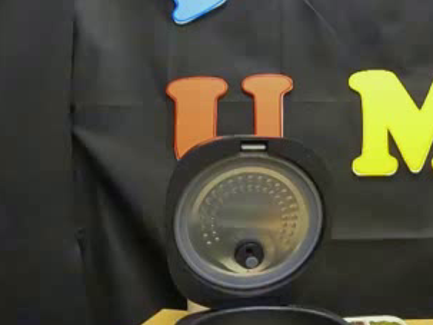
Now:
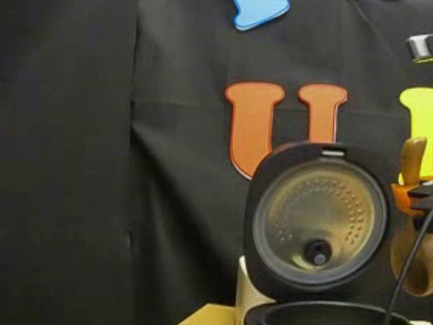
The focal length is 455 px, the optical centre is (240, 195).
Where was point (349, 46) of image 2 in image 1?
[292, 33]
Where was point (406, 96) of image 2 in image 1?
[355, 80]
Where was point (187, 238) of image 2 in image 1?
[139, 243]
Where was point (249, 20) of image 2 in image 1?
[187, 13]
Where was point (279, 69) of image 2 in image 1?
[221, 61]
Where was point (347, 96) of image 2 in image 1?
[293, 84]
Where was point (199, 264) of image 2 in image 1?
[153, 268]
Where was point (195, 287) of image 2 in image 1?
[151, 292]
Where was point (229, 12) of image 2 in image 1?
[167, 6]
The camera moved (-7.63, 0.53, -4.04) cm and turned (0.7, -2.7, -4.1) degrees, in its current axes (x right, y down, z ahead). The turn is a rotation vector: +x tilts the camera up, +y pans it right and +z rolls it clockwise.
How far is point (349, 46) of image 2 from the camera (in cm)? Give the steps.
Match in image 1: (292, 33)
Lens distortion: too large to triangulate
Depth by eye ≈ 113.7 cm
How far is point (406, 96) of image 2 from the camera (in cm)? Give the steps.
Match in image 1: (355, 80)
Lens distortion: too large to triangulate
Depth by eye ≈ 109.1 cm
